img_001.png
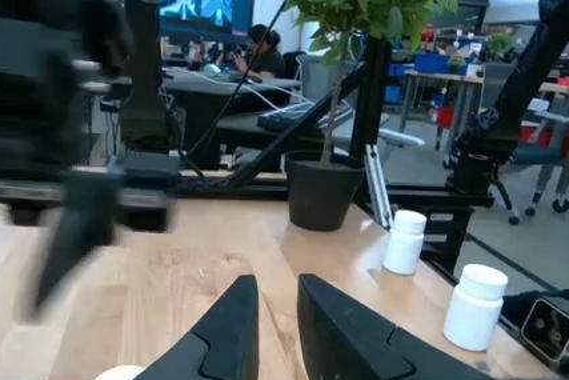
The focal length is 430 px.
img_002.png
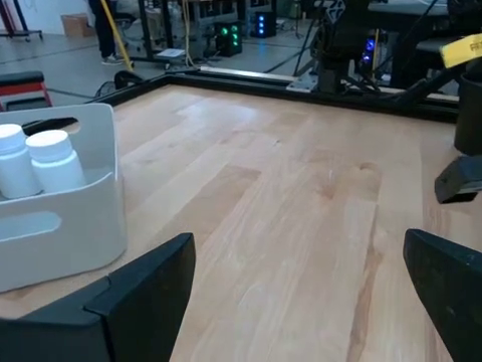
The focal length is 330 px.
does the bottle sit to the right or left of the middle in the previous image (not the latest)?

right

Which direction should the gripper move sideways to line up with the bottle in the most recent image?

left

